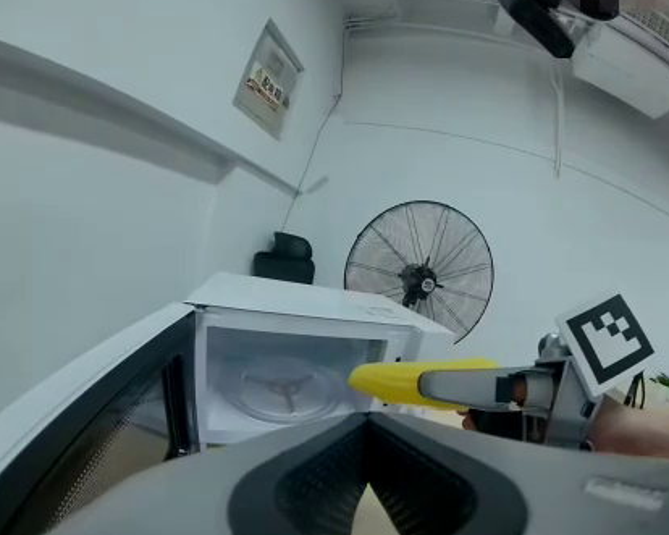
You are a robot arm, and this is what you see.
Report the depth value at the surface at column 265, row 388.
46.6 cm.

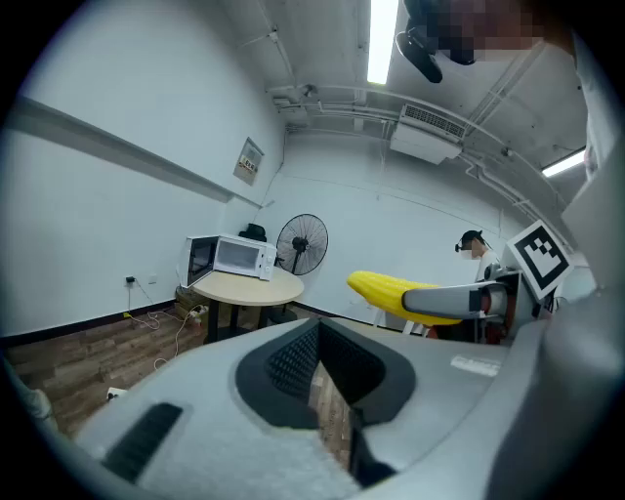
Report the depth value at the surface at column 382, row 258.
210.3 cm.

